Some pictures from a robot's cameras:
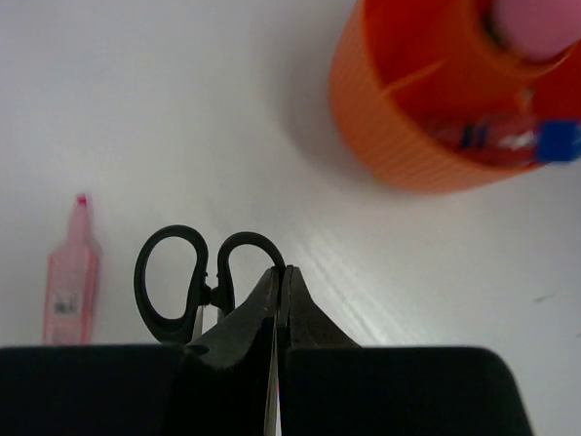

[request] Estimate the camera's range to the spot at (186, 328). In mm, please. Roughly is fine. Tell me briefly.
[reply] It's 141 millimeters away.
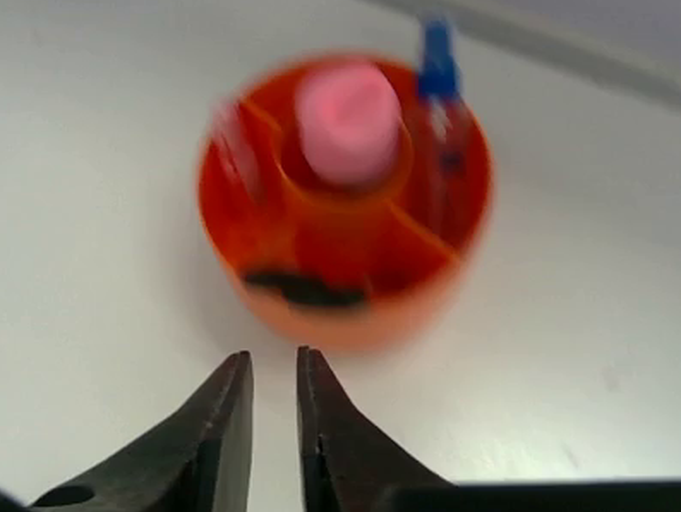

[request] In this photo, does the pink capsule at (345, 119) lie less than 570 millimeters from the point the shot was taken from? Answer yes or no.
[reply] yes
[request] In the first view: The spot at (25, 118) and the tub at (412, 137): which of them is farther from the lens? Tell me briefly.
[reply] The more distant is the spot at (25, 118).
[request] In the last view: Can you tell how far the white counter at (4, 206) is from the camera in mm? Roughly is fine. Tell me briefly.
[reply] That's 433 millimeters.
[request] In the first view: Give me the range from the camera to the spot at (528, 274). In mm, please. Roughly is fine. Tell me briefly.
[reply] 296 millimeters.
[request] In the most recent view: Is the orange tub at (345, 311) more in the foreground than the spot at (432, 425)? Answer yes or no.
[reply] yes
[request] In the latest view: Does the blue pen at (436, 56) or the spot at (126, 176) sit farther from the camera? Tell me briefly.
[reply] The farther one is the spot at (126, 176).
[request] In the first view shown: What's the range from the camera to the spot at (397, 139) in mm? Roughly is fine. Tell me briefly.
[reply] The spot at (397, 139) sits about 196 millimeters away.
